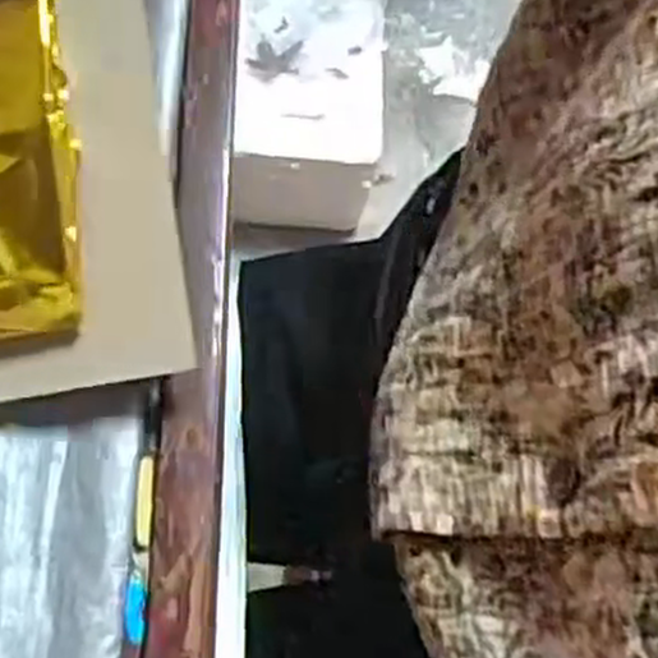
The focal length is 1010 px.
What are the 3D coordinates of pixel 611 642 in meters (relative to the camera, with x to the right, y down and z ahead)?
(0.063, 0.071, 0.261)

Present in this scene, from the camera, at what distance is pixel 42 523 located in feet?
1.126

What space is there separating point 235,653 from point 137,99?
27.7cm

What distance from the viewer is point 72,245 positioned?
0.331 metres

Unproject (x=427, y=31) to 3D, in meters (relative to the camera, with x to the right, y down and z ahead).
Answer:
(0.126, -0.383, 1.289)

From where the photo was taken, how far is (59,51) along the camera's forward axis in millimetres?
339

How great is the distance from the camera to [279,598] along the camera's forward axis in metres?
0.599

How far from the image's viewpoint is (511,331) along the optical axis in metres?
0.317

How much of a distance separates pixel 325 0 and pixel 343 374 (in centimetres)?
60.2

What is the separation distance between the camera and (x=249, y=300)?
576 millimetres

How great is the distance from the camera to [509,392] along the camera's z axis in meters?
0.315

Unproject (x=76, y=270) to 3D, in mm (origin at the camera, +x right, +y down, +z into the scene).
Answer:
(-85, -19, 332)

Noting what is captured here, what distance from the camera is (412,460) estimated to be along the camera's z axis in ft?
1.120

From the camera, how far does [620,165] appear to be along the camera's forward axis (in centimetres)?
26.2
